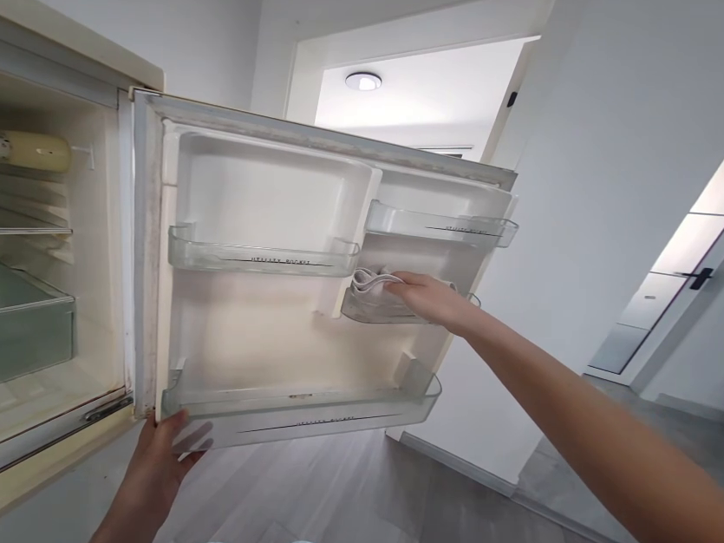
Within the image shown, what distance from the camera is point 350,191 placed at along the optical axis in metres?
0.35

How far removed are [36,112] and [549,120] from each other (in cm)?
106.9

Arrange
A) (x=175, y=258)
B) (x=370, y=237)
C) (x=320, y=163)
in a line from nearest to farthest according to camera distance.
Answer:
(x=175, y=258) < (x=320, y=163) < (x=370, y=237)

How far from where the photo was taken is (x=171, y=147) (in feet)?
0.65

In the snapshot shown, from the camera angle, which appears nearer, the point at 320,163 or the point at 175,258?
the point at 175,258

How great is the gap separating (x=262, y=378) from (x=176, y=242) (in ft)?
1.14

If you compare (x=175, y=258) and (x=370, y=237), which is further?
(x=370, y=237)

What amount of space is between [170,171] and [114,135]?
0.484ft

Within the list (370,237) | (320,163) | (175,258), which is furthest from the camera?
(370,237)

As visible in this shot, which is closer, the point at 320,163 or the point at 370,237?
the point at 320,163

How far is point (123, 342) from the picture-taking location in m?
0.36

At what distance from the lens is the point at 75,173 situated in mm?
281

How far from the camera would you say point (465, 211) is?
0.44 metres

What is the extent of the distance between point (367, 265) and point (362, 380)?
0.30m

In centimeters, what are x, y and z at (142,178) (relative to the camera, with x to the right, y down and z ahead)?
(-22.9, -13.1, 23.7)

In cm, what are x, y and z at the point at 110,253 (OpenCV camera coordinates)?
(-33.5, -3.1, 30.0)

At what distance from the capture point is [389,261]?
0.42m

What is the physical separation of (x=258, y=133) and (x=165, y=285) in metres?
0.24

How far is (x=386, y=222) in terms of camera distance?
1.012ft

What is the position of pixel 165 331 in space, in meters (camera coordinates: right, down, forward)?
(-0.222, 0.092, 0.272)

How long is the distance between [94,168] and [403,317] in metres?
0.45

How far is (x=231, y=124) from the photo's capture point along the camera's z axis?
25.2 centimetres

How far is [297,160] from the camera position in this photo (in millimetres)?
307
